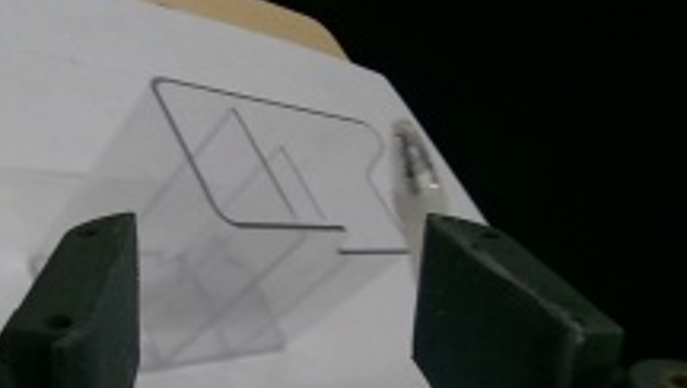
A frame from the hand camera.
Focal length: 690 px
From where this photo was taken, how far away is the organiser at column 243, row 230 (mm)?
204 millimetres.
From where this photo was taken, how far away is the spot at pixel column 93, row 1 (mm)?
427 millimetres.
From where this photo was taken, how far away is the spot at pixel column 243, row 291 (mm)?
245 millimetres.
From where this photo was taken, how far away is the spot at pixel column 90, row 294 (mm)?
81 millimetres.
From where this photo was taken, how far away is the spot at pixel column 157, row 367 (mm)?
272 millimetres.
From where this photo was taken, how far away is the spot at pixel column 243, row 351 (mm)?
309 millimetres.
